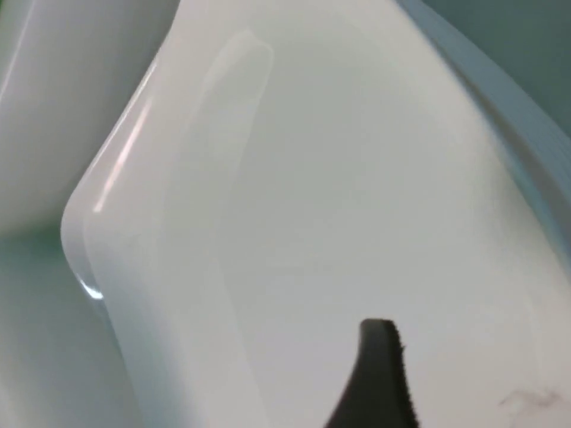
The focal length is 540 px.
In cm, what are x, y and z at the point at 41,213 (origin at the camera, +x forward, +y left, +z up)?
(34.0, 15.0, 0.0)

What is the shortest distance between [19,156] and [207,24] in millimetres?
130

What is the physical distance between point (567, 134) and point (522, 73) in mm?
35

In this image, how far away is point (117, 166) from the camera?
31.6 centimetres

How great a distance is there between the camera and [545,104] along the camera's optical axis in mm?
239

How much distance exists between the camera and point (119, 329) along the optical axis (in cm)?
31.9

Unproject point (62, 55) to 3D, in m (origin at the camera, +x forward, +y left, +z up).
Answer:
(0.270, 0.109, 0.078)

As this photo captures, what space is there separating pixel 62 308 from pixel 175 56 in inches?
6.37

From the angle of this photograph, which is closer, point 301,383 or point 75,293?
point 301,383

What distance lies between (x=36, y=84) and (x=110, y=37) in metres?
0.044

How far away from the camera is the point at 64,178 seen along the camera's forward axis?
0.329 meters

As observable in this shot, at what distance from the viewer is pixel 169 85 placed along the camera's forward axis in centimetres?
28.4

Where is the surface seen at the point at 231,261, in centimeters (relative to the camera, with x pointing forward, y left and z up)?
(27.5, 2.8, -2.4)

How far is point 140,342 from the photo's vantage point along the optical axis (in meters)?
0.311

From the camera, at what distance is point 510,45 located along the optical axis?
0.810ft

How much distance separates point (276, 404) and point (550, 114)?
0.187 metres

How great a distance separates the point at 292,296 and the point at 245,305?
30mm

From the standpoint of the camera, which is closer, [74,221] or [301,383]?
[301,383]

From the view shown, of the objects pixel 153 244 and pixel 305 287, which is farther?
pixel 153 244

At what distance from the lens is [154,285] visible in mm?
306

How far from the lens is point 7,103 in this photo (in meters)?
0.272
